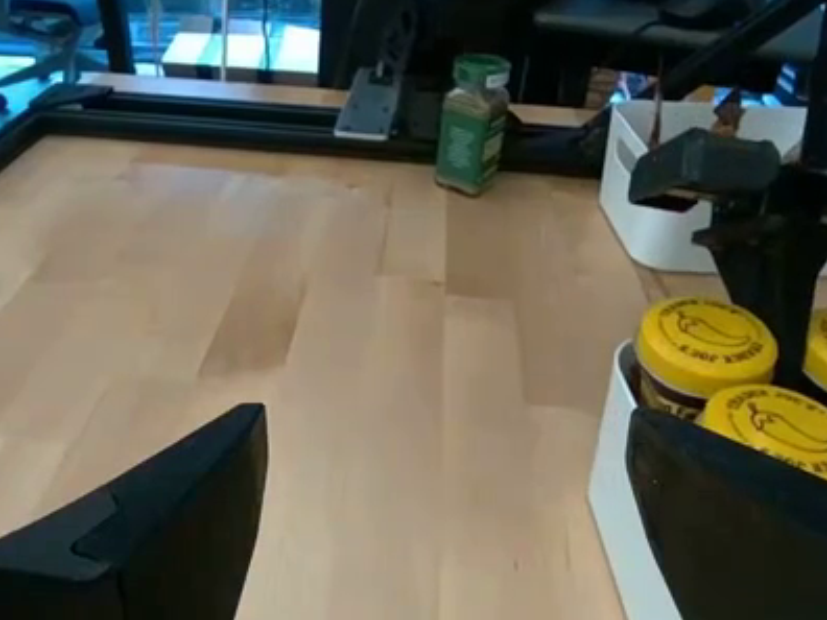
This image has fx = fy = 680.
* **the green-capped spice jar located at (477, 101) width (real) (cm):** 5
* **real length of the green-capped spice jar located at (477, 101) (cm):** 11
